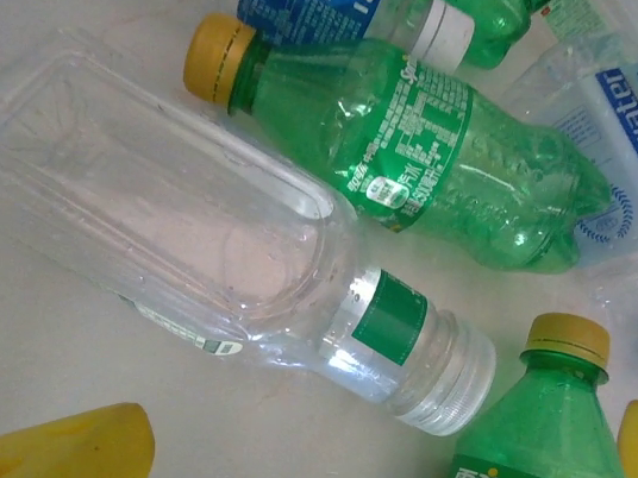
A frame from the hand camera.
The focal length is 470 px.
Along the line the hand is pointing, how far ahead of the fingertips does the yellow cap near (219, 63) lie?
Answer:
9.4 centimetres
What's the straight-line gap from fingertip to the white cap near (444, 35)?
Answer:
15.8 centimetres
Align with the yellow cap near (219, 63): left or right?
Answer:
Left
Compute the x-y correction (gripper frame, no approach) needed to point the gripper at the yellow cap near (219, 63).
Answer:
Left 5.4 centimetres and up 6.2 centimetres
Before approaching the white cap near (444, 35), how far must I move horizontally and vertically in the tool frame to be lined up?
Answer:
Right 2.5 centimetres and up 7.0 centimetres
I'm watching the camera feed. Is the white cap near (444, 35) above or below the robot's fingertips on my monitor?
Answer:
Above
